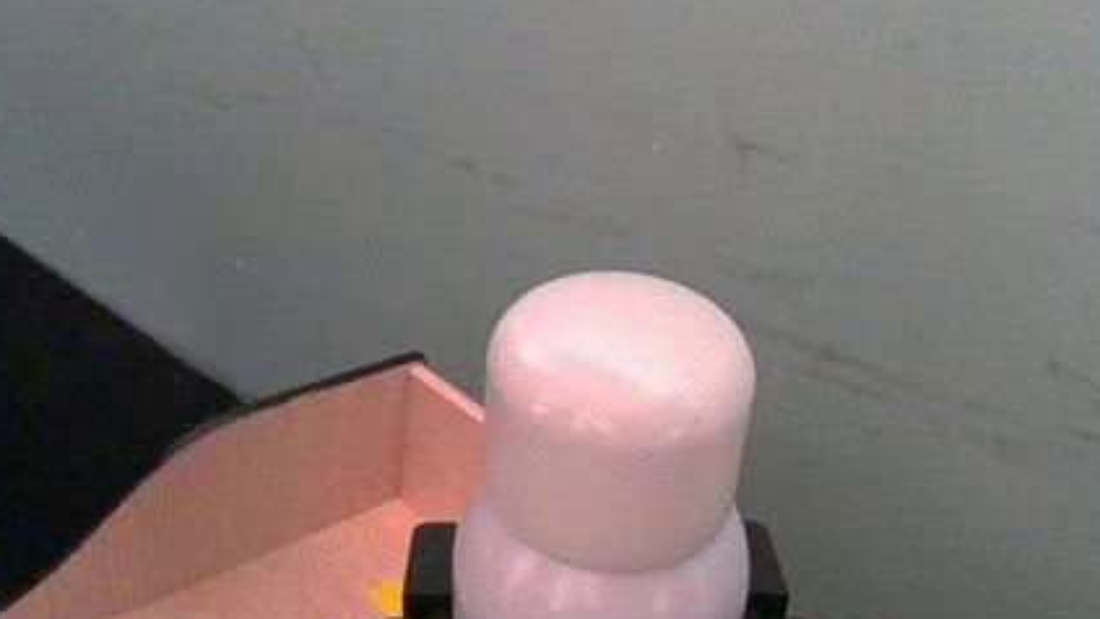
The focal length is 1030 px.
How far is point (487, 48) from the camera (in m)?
0.394
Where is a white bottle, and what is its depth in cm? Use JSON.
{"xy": [604, 568], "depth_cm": 12.6}
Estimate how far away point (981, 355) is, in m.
0.299
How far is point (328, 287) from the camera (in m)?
0.494
